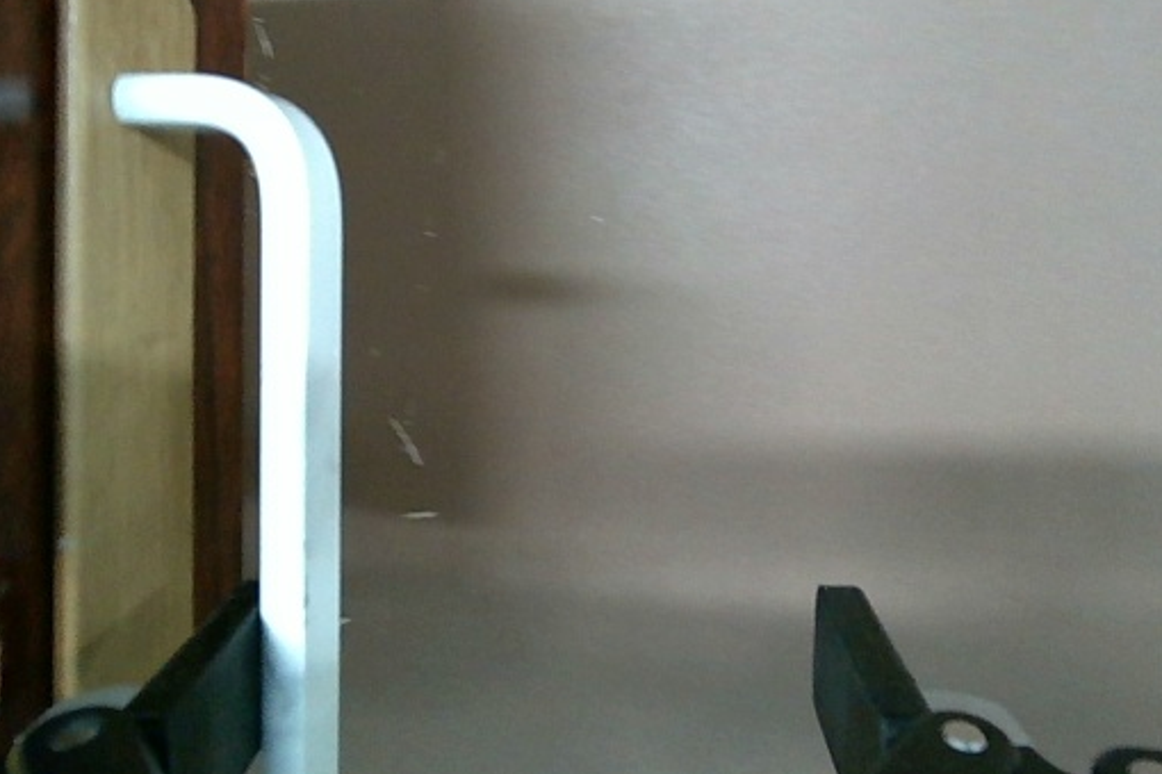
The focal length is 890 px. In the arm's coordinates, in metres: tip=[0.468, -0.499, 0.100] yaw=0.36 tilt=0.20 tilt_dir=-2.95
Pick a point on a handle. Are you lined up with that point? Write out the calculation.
Handle: at (301, 399)
Where the gripper would land: (650, 454)
Gap right in the image ≈ -0.026 m
Gap up in the image ≈ 0.046 m
Image right, in the arm's axes = (cos(yaw), sin(yaw)) = (cos(0.36), sin(0.36)) = (0.936, 0.352)
Image up, in the arm's axes = (-sin(yaw), cos(yaw)) = (-0.352, 0.936)
Move = gap right × image right + gap up × image up = -0.026 × (0.936, 0.352) + 0.046 × (-0.352, 0.936) = (-0.041, 0.034) m
New position = tip + move = (0.468, -0.499) + (-0.041, 0.034) = (0.427, -0.465) m
Length of the move = √((-0.041)² + 0.034²) = 0.053 m
Lined up (within 0.02 m)? 0.053 ≥ 0.02, so no
